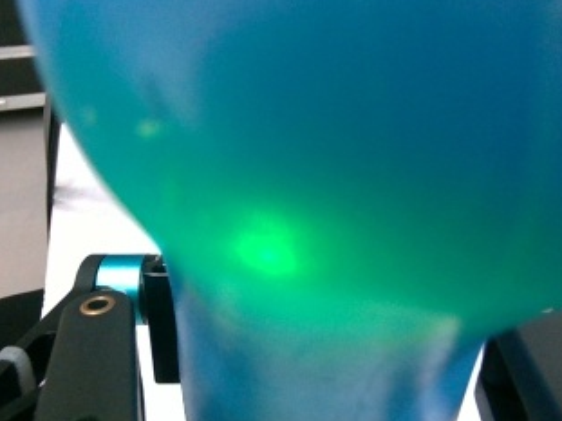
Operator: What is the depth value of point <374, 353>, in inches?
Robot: I'd say 2.5 in.
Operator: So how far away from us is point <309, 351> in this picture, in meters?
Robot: Roughly 0.063 m from the viewpoint.
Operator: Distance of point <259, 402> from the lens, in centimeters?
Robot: Somewhere near 6.9 cm.
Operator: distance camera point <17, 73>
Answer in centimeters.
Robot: Depth: 148.8 cm.
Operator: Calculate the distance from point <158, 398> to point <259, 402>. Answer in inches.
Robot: 6.3 in or so.
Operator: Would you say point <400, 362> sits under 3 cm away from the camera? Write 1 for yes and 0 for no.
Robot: 0
